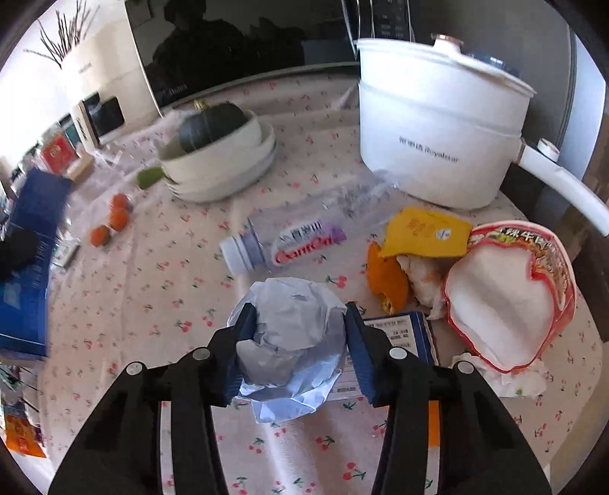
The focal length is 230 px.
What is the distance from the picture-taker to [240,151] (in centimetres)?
25.8

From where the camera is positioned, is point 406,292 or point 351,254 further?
point 351,254

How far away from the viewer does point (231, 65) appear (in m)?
0.267

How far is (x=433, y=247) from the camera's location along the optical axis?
14.8 cm

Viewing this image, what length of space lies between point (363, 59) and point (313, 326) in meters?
0.273

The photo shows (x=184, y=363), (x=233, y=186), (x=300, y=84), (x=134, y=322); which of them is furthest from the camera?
(x=300, y=84)

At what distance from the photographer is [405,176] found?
0.759 ft

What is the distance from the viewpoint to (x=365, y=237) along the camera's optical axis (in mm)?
224

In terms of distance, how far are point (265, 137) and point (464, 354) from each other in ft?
1.068

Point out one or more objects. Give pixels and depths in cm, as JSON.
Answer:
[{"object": "round table", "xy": [126, 274], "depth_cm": 24.0}, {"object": "flat printed wrapper", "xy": [396, 335], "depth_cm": 14.4}]

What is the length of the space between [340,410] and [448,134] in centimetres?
24.5

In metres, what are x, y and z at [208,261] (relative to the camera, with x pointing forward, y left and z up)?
(0.237, 0.098, -0.010)

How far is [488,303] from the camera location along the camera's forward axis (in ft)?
0.359

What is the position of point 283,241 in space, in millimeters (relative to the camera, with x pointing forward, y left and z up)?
(172, 12, 8)

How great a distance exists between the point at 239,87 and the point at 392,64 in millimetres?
272

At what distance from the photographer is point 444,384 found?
6.1 centimetres

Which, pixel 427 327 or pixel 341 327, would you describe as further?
pixel 427 327

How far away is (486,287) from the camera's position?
0.110 metres
